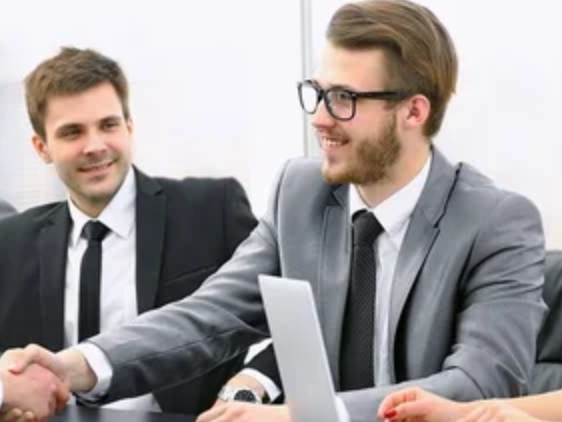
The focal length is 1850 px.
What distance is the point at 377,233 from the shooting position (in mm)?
3805

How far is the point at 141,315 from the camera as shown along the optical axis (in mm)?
4274

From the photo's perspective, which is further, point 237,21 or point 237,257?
point 237,21

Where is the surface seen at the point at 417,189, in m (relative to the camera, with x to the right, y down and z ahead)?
(0.28, -0.05, 3.82)

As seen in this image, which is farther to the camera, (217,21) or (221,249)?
(217,21)

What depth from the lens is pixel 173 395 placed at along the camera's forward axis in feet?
14.7

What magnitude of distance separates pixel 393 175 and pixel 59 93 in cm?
132

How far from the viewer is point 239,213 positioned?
467 centimetres

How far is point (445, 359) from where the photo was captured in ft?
12.0

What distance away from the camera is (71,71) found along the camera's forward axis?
4.80 metres

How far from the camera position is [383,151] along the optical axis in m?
3.78

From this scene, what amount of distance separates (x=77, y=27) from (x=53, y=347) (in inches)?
144

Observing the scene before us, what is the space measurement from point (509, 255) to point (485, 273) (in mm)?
63

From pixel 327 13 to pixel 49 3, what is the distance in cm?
164

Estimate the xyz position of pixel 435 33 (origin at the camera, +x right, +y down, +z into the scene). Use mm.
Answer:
(320, -370, 3859)

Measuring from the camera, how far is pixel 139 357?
3.87m

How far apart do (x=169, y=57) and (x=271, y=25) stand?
0.59m

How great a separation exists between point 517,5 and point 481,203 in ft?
8.60

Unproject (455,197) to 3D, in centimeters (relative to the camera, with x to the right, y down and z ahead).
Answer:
(36, -3, 378)

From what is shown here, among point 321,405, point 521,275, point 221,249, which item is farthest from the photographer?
point 221,249

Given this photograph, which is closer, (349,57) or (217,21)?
(349,57)

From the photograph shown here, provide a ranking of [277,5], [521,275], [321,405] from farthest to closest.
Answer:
1. [277,5]
2. [521,275]
3. [321,405]

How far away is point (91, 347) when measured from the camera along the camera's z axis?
12.6 feet
